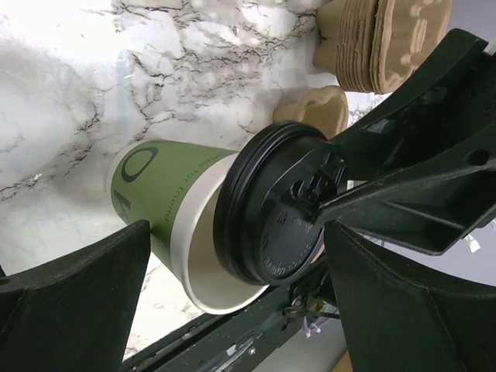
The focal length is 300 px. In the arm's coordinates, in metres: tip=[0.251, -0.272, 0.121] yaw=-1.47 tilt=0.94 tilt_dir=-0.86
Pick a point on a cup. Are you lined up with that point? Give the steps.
Cup: pixel (167, 190)
Where the gripper would land, going straight down: (237, 227)
Offset right in the picture ~ -0.019 m
Offset up in the picture ~ 0.019 m
Picture right, in the arm's axes = (cos(yaw), sin(yaw)) = (cos(-1.47), sin(-1.47)) = (0.101, -0.995)
Picture up, in the arm's axes = (-sin(yaw), cos(yaw)) = (0.995, 0.101)
Move = offset right * picture right + offset up * picture up = -0.019 * (0.101, -0.995) + 0.019 * (0.995, 0.101) = (0.017, 0.021) m
New position = tip + move = (0.251, -0.272) + (0.017, 0.021) = (0.268, -0.251) m
Distance to move = sqrt(0.017**2 + 0.021**2) = 0.027 m
Lined up (within 0.02 m)? 0.027 >= 0.02, so no
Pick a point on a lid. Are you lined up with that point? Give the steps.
Lid: pixel (271, 209)
Where the gripper would land, going straight down: (237, 227)
Offset right in the picture ~ 0.003 m
Offset up in the picture ~ 0.015 m
Picture right, in the arm's axes = (cos(yaw), sin(yaw)) = (cos(-1.47), sin(-1.47)) = (0.101, -0.995)
Picture up, in the arm's axes = (-sin(yaw), cos(yaw)) = (0.995, 0.101)
Move = offset right * picture right + offset up * picture up = 0.003 * (0.101, -0.995) + 0.015 * (0.995, 0.101) = (0.015, -0.001) m
New position = tip + move = (0.251, -0.272) + (0.015, -0.001) = (0.266, -0.273) m
Distance to move = sqrt(0.015**2 + (-0.001)**2) = 0.015 m
Lined up (within 0.02 m)? 0.015 < 0.02, so yes
